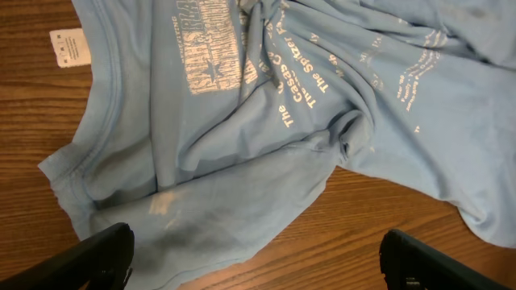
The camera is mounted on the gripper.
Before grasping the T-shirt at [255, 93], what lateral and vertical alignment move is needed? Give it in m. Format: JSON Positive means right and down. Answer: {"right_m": -0.003, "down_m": -0.010}
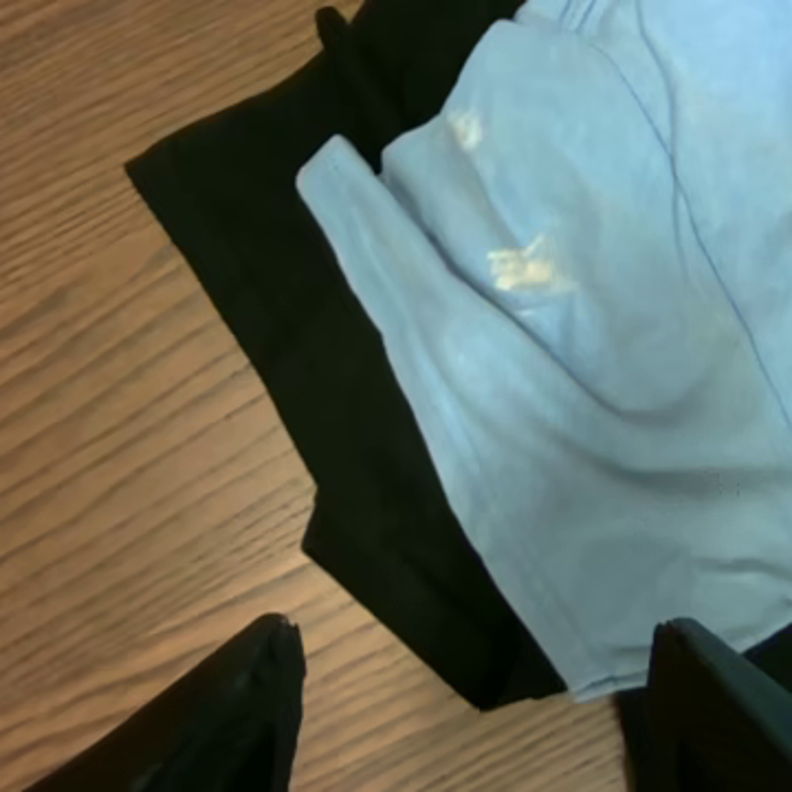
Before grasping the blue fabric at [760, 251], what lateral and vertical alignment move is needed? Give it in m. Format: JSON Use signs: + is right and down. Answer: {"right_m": 0.092, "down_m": -0.017}
